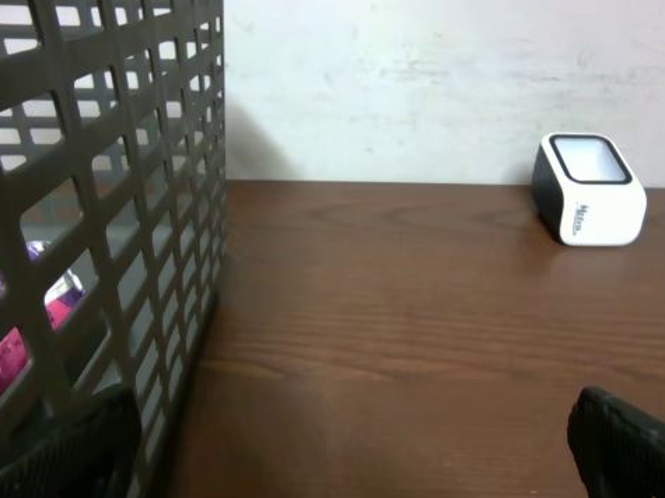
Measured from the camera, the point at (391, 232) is 49cm away.
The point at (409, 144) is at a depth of 57cm.
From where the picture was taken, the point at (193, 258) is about 31cm away.
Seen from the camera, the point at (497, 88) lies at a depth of 53cm.
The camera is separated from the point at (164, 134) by 23cm.
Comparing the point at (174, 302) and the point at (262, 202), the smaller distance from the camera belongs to the point at (174, 302).
